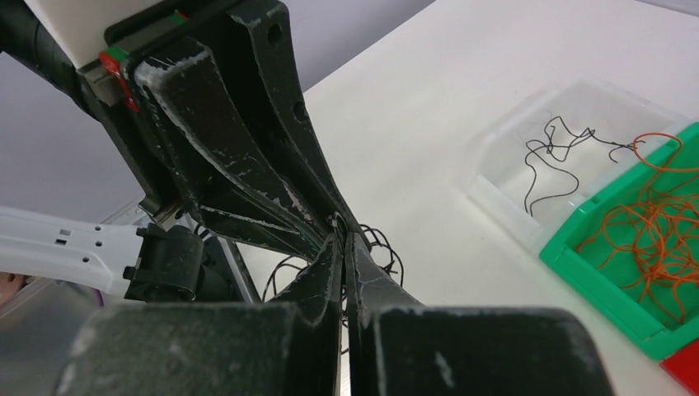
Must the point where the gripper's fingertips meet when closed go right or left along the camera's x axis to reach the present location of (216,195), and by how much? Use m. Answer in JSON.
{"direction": "left", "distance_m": 0.059}

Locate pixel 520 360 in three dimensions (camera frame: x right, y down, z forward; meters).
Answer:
(0.015, 0.014, 0.031)

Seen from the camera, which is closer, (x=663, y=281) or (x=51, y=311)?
(x=663, y=281)

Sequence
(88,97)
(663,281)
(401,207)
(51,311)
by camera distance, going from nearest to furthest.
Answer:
(88,97) < (663,281) < (401,207) < (51,311)

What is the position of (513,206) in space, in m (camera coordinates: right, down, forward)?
(0.178, 0.008, 0.379)

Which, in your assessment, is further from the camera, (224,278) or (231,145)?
(224,278)

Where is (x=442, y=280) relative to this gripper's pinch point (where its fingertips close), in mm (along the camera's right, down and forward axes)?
(109, 75, 256)

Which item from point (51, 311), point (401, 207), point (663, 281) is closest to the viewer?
point (663, 281)

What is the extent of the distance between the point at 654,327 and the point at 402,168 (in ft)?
1.040

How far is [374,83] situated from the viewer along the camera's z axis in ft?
2.051

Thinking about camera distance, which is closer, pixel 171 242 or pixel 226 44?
pixel 226 44

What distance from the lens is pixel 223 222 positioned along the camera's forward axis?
0.576 feet

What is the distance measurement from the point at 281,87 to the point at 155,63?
0.046 metres

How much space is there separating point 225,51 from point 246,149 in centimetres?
3.5

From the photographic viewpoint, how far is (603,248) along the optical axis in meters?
0.359

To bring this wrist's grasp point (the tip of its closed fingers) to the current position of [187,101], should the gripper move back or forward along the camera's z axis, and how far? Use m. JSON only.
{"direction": "back", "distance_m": 0.042}

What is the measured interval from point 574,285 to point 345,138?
374 millimetres

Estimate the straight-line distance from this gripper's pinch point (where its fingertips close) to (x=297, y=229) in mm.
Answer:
27

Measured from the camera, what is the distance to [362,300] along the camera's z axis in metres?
0.078

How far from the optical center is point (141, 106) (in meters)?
0.113

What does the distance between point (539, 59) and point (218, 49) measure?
0.550 meters

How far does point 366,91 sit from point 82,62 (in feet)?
1.799

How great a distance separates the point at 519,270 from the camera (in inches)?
15.09

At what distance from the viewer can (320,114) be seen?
0.630 metres

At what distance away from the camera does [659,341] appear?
0.924ft

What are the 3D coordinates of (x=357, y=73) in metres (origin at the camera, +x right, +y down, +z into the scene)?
(0.018, -0.233, 0.658)

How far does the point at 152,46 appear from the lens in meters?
0.105
